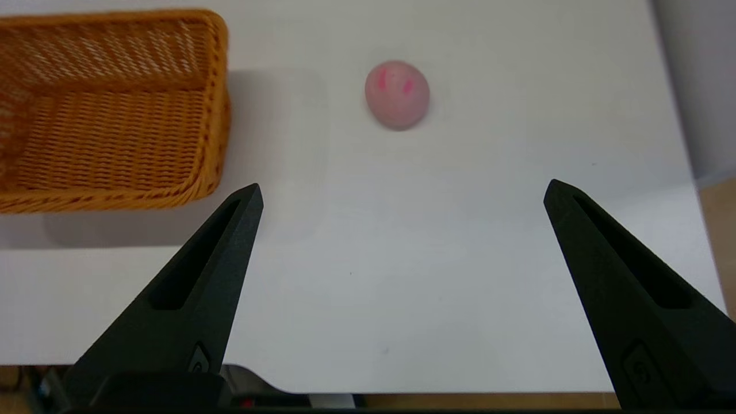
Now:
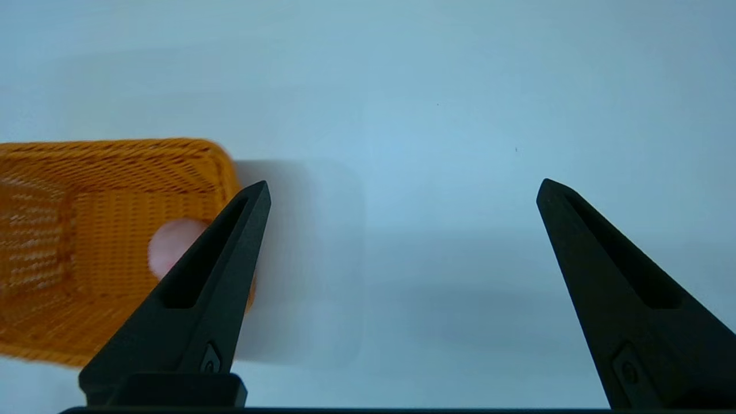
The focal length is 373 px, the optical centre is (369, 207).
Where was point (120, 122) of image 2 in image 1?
hidden
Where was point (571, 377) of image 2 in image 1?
[513, 238]
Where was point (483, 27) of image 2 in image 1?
out of view
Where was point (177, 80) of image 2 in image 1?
hidden
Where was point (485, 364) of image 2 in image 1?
[438, 236]
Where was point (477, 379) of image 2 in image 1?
[432, 251]
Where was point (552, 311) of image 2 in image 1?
[491, 184]
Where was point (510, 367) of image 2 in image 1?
[461, 236]
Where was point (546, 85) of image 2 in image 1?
[470, 23]
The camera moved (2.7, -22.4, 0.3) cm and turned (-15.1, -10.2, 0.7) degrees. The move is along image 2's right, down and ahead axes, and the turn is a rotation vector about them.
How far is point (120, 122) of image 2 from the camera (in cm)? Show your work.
In image 1: hidden, so can't triangulate
Estimated depth ≈ 48.4 cm
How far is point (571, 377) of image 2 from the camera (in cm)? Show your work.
In image 1: (513, 238)
Lens distortion: small
Without the rotation = (513, 238) rotated by (15.1, 10.2, -0.7) degrees = (599, 134)
Disparity in y = 134 - 377 = -243 px
Pixels from centre = 134 - 207 = -73 px
Depth = (focal length × move down - pixels from centre × move ahead) / disparity = (373 × (-22.4) - (-73) × 0.3) / (-243) = (-8355.2 - (-21.9)) / (-243) = -8333.3 / (-243) = 34.3 cm
